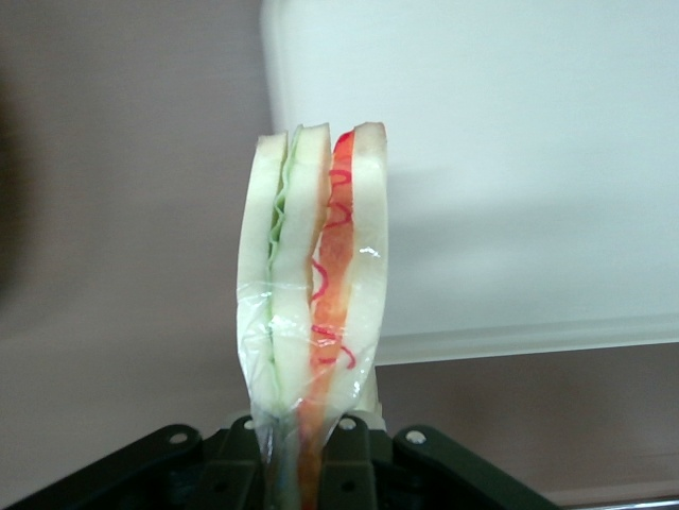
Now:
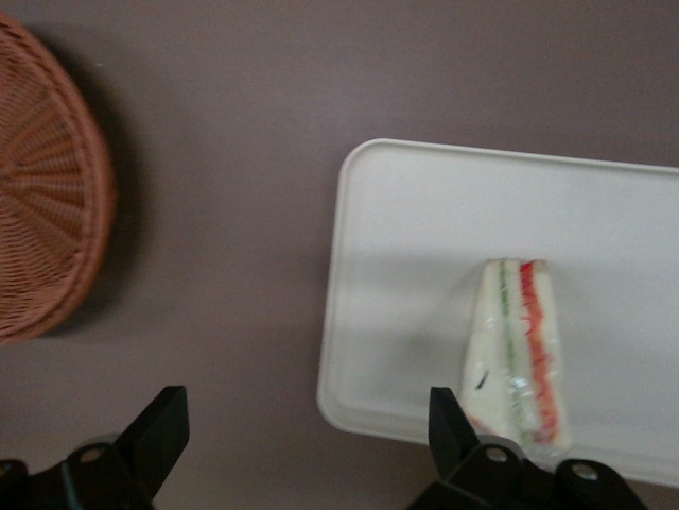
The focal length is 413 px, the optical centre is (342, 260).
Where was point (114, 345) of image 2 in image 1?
[28, 335]
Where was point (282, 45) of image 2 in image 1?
out of view
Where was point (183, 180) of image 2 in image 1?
[53, 86]
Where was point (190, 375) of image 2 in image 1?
[137, 348]
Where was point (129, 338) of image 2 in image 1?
[46, 320]
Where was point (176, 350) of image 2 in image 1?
[111, 320]
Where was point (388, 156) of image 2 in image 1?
out of view
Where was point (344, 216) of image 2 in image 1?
[283, 88]
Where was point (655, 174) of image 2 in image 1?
out of view
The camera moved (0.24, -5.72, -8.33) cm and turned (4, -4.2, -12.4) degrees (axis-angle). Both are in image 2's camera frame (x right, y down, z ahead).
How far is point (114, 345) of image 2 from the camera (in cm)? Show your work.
In image 1: (28, 335)
Lens distortion: small
With the camera's turn undone = (28, 335) rotated by (-4, 4.2, 12.4) degrees = (59, 297)
Parallax in x = 59 - 114 = -55 px
Pixels from centre = 59 - 342 = -283 px
Depth = (focal length · move right - pixels from centre · move ahead) / parallax = (413 · 0.24 - (-283) · (-8.33)) / (-55) = (99.12 - 2357.39) / (-55) = -2258.27 / (-55) = 41.1 cm
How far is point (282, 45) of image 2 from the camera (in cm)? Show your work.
In image 1: out of view, so can't triangulate
Estimated depth ≈ 33.5 cm
